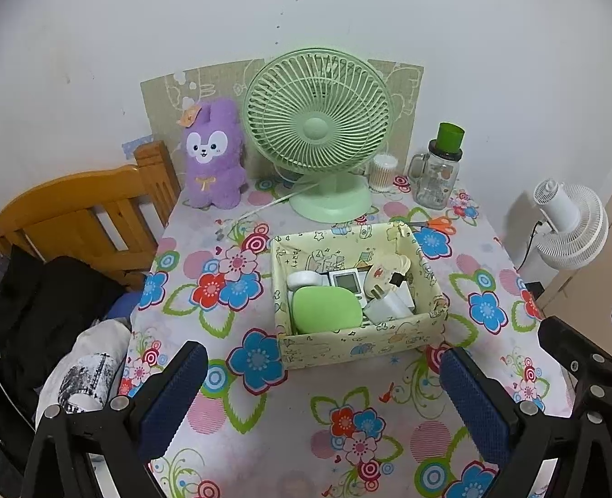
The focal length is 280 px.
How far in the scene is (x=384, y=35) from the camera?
41.9cm

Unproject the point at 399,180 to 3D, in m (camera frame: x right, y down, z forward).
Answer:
(0.224, -0.169, 0.640)

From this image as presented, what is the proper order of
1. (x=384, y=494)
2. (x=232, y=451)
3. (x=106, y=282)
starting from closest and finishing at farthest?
1. (x=384, y=494)
2. (x=232, y=451)
3. (x=106, y=282)

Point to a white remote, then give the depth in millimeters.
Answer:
(348, 282), 406 millimeters

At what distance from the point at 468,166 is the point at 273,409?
729 millimetres

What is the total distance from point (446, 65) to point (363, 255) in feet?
1.533

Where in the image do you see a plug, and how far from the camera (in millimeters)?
(388, 306), 330 millimeters

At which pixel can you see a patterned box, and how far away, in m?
[360, 338], 0.285 m

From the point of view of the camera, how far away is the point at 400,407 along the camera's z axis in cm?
29.9

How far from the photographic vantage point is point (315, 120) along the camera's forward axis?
345 millimetres

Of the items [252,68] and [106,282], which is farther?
[106,282]

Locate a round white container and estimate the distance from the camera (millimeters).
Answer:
(302, 279), 381 millimeters

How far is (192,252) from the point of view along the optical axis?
49.2 centimetres

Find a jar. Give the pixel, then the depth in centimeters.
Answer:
[438,178], 50.7 centimeters

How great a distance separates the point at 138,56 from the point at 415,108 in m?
0.613

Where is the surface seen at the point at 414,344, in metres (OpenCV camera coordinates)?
(0.141, 0.124, 0.331)

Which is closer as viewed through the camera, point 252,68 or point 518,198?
point 252,68

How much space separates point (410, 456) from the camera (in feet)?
0.830

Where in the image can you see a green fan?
(319, 128)

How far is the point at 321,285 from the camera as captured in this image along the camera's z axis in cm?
39.7

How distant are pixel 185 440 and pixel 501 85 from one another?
3.022ft

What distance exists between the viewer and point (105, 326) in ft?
1.787

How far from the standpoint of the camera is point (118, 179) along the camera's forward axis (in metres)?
0.552
